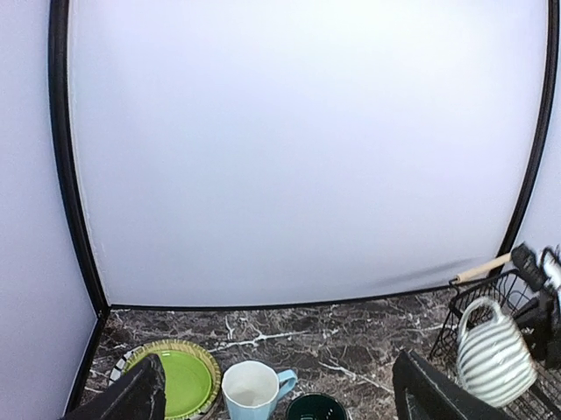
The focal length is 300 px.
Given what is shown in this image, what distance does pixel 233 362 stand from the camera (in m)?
0.530

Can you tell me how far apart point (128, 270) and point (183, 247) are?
15.1 cm

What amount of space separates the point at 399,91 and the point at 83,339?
860 mm

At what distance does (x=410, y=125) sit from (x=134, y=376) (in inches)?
25.29

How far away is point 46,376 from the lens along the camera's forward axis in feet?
1.190

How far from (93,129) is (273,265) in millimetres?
474

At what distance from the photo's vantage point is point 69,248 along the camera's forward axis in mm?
529

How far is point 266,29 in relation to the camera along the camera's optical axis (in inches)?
18.05

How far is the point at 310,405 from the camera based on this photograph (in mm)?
400

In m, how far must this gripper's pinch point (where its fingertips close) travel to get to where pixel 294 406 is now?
0.376

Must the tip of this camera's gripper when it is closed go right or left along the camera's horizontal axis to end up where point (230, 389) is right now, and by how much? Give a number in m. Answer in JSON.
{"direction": "left", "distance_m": 0.065}

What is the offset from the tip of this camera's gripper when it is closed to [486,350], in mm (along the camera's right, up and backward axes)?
(214, -87, -137)

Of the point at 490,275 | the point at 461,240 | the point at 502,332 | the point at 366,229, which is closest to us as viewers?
the point at 502,332

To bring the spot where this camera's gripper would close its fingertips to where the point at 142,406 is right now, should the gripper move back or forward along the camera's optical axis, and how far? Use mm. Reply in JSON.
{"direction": "back", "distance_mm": 18}

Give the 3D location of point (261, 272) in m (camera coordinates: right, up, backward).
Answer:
(-0.026, -0.139, -0.673)

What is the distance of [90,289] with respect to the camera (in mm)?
600

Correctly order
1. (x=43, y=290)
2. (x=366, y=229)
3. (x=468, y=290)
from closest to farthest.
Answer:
(x=43, y=290) → (x=468, y=290) → (x=366, y=229)

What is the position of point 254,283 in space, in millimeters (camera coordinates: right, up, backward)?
(-42, -168, -682)

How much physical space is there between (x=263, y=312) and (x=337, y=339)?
0.180 metres

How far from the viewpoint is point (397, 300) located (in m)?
0.723

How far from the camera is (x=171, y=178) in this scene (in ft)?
1.810

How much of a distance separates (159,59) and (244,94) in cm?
16.6

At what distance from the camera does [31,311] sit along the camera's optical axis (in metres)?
0.363

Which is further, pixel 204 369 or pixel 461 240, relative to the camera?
pixel 461 240

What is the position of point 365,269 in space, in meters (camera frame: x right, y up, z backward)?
(0.232, -0.147, -0.719)

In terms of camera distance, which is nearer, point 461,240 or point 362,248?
point 362,248

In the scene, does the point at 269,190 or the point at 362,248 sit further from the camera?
the point at 362,248
